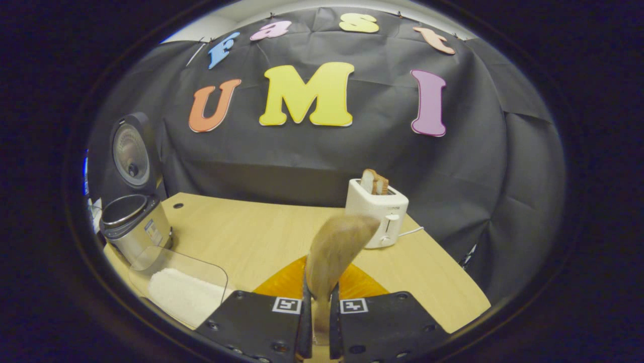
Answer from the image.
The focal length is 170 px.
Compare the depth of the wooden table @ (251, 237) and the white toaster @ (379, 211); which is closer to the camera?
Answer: white toaster
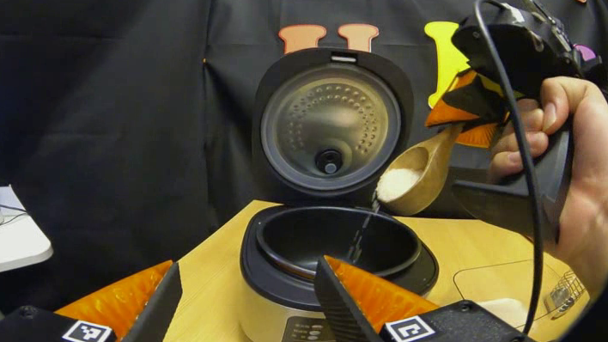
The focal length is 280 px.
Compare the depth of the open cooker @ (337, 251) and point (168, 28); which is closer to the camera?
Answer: open cooker @ (337, 251)
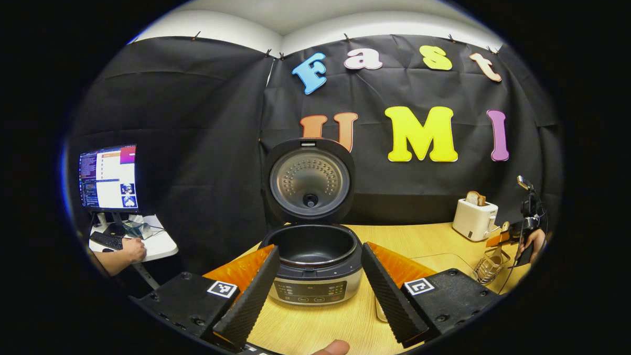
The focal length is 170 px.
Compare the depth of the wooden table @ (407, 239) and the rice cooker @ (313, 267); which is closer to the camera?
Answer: rice cooker
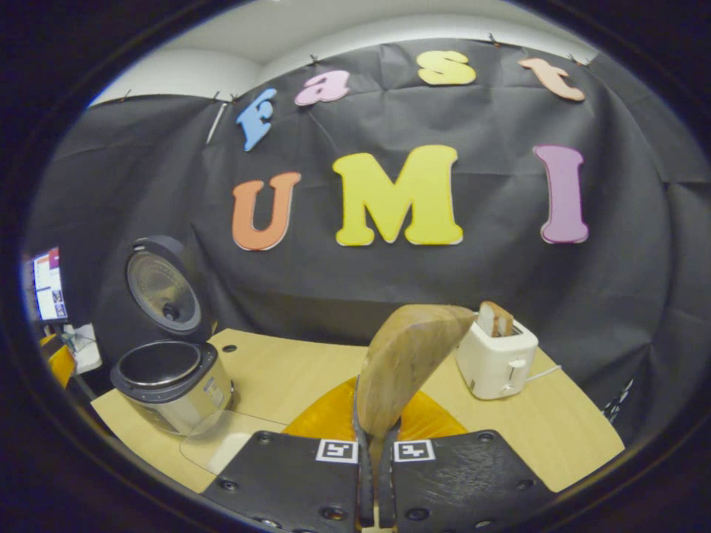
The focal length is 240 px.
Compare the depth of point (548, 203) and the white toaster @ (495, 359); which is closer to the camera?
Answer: white toaster @ (495, 359)
